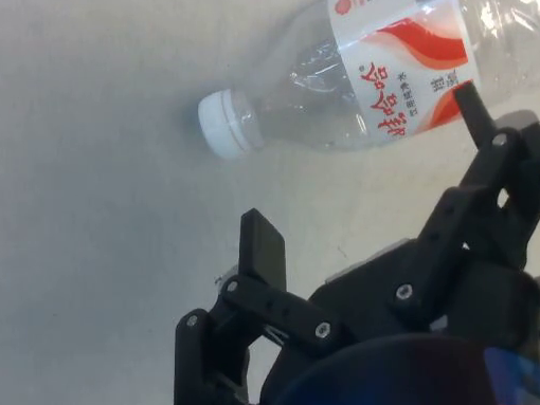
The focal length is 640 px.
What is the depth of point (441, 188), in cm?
36.9
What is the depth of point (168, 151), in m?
0.350
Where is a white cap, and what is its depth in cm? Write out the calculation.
Position in the image: (219, 120)
Edges: (210, 94), (234, 158)
Size in the image = √((234 - 210)² + (158 - 94)²) = 68 px
Actual size ≈ 3.1 cm
Depth = focal length · actual size / size in the image = 640 · 3.1 / 68 = 29.2 cm
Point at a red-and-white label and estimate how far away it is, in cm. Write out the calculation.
Position in the image: (402, 39)
Edges: (348, 71), (467, 35)
Size in the image = √((467 - 348)² + (71 - 35)²) = 124 px
Actual size ≈ 4.8 cm
Depth = focal length · actual size / size in the image = 640 · 4.8 / 124 = 24.8 cm
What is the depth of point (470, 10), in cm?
24.8
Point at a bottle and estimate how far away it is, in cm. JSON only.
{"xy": [364, 71], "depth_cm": 26.2}
